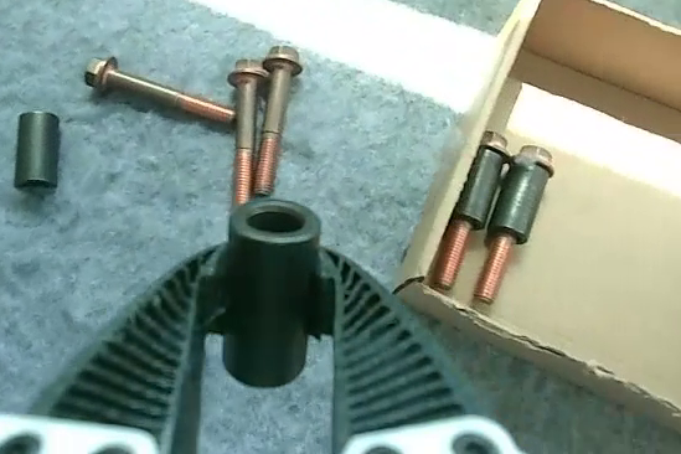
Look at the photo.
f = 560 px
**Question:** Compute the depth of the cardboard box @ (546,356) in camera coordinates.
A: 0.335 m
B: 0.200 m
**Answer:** B

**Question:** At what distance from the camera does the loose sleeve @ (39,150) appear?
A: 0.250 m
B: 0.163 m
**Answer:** A

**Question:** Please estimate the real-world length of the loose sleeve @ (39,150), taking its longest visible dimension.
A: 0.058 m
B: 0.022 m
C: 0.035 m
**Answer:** C

